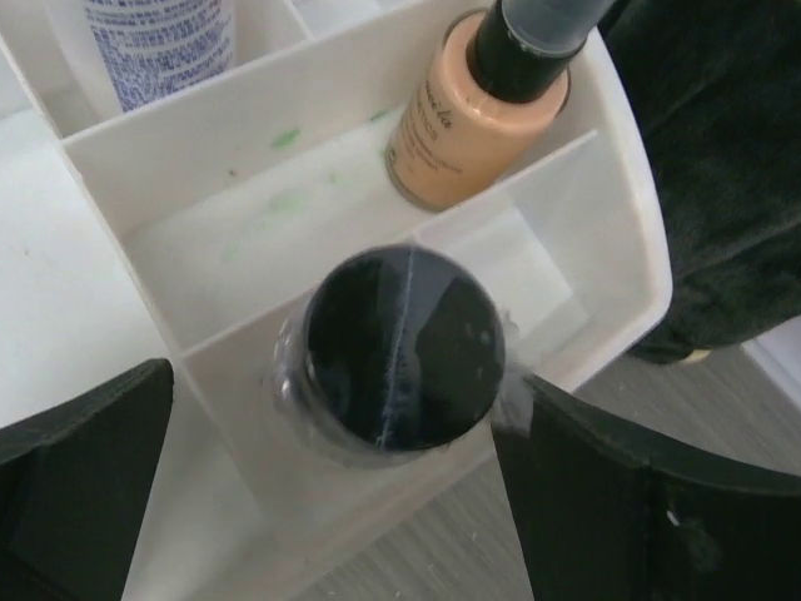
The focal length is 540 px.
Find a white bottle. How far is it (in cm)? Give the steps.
Location: (145, 46)
Edges: (66, 59), (234, 59)
Span in pixels = 234 − 66 = 168 px
True span ≈ 4.0 cm
Distance from the camera = focal length × true span / span in pixels = 540 × 4.0 / 168 = 12.9 cm
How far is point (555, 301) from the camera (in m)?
0.173
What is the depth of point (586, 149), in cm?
14.9
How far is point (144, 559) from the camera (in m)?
0.138
